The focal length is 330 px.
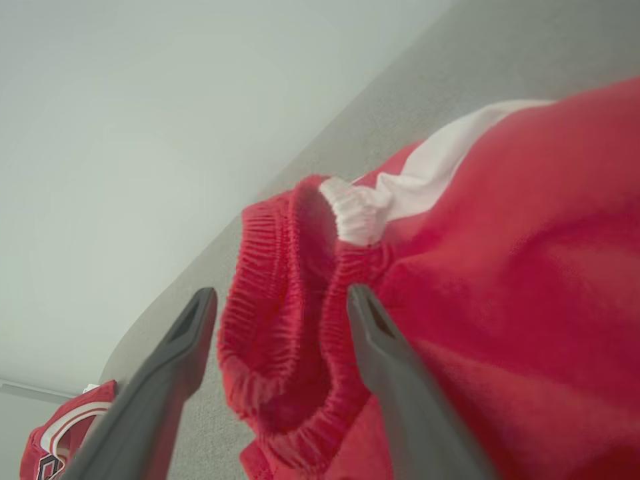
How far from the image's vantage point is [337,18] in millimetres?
386

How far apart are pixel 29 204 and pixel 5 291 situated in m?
0.319

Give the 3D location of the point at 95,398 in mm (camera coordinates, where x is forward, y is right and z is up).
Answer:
(310, -239, -168)

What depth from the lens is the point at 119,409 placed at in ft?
0.191

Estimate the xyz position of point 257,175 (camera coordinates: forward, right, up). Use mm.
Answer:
(525, -100, 104)

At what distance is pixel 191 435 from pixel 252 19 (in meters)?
0.421

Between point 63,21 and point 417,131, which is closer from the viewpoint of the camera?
point 417,131

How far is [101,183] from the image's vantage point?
19.98 inches

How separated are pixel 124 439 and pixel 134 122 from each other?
499mm

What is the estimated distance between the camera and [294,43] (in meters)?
0.401

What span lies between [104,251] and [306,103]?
49.1cm

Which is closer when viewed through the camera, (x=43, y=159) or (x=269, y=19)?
(x=269, y=19)

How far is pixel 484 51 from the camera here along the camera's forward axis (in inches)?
7.56

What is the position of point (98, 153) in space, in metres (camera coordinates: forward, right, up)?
(0.473, -0.338, 0.134)

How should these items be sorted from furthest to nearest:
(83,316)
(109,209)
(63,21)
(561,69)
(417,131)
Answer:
(83,316)
(109,209)
(63,21)
(417,131)
(561,69)

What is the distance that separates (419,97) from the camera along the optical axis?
0.702 feet

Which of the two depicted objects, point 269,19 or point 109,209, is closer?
point 269,19

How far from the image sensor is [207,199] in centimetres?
54.9

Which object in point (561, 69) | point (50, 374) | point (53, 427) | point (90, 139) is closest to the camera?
point (561, 69)

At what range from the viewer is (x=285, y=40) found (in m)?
0.398

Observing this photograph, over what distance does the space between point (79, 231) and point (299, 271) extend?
63.2 cm

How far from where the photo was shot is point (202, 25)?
14.90 inches

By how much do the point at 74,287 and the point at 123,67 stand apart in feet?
1.752
